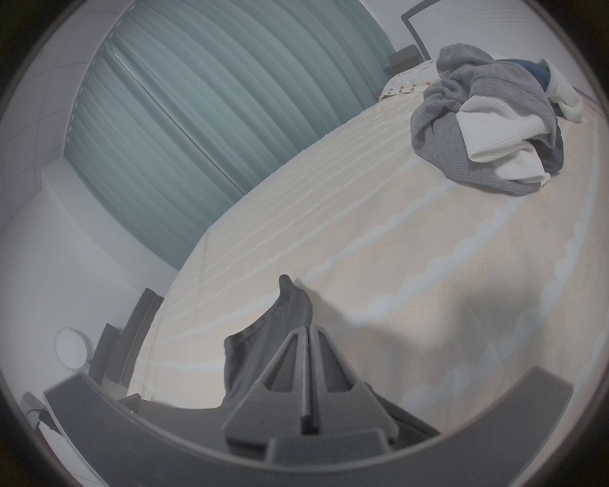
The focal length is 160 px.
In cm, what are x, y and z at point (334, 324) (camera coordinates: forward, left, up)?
(13.9, -2.8, -7.4)

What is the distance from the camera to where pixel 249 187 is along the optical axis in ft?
4.19

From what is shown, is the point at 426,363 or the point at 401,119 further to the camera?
the point at 401,119

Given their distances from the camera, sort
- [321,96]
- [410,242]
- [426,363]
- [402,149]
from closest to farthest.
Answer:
[426,363], [410,242], [402,149], [321,96]

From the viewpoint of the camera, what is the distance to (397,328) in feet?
0.34

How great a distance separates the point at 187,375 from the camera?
0.21 meters

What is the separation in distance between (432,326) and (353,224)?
0.488ft

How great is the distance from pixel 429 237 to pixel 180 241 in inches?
86.25

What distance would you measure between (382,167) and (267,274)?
268 millimetres

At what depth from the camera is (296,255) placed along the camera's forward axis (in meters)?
0.24

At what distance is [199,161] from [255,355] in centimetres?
148.2

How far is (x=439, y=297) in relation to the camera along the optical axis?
0.10 metres

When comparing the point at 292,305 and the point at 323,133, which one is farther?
the point at 323,133

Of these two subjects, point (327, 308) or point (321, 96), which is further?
point (321, 96)

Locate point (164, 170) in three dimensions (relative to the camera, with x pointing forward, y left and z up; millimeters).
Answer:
(1117, 1247, 653)

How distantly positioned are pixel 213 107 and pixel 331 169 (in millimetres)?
1165

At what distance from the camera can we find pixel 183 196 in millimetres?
1295

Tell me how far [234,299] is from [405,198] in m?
0.31

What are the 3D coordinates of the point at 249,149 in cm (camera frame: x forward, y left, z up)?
(109.7, 40.8, 70.4)

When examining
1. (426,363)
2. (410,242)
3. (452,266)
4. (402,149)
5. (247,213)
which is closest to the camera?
(426,363)

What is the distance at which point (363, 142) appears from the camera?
1.296 feet

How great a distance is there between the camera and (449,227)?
122 mm

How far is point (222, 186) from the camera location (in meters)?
1.26
